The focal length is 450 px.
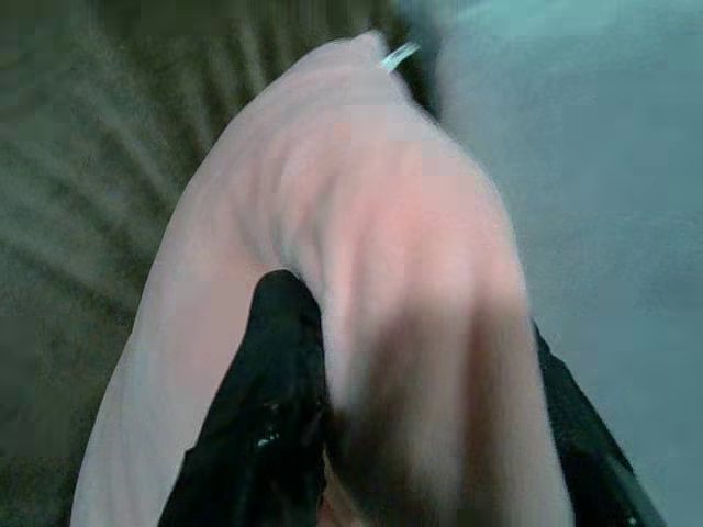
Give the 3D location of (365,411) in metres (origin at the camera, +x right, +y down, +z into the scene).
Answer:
(0.002, 0.023, 0.066)

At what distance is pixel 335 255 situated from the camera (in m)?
0.072

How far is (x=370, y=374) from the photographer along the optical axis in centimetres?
6.7

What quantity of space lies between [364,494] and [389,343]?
0.023m

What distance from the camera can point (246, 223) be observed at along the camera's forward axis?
119 millimetres

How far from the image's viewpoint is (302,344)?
0.214ft

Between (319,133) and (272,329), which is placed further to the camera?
(319,133)

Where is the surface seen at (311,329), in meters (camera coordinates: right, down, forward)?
(-0.006, 0.011, 0.068)

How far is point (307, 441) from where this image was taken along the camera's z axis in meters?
0.062

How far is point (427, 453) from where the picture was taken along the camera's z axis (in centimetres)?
6.1

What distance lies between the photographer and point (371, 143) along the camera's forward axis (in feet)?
0.275

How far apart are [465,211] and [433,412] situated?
3.1 cm

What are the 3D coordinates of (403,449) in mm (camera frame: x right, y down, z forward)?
(7, 27, 63)

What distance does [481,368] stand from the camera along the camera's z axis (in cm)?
6.1

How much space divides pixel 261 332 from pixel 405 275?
0.024m

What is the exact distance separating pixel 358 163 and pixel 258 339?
0.036 m

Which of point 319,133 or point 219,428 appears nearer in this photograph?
point 219,428

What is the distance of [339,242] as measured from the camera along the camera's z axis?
73 mm
